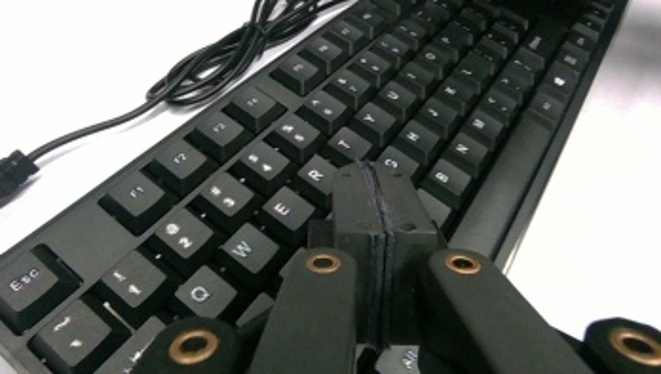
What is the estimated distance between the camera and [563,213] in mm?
183

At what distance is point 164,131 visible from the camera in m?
0.18

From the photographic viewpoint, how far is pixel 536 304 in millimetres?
156

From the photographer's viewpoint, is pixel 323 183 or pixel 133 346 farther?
pixel 323 183

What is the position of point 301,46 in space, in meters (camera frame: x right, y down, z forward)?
(-0.014, -0.067, 0.195)

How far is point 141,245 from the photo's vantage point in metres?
0.13

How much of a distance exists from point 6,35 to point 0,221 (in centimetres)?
11.0

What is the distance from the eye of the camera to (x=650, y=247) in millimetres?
180

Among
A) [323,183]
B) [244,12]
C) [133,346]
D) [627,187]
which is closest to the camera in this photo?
[133,346]

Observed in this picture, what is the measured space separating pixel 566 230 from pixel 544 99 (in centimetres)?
6.5

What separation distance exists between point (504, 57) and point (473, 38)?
0.063 ft

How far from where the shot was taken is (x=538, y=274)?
0.16 m

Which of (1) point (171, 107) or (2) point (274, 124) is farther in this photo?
(1) point (171, 107)

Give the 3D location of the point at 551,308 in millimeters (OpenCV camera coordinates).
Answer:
(83, 46, 156)

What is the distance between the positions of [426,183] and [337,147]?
37 millimetres

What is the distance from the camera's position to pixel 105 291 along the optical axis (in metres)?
0.12

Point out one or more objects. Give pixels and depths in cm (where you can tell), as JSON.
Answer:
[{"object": "cable", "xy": [232, 37]}, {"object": "keyboard", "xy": [242, 162], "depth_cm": 14.8}]

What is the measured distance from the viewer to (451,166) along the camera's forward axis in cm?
16.5
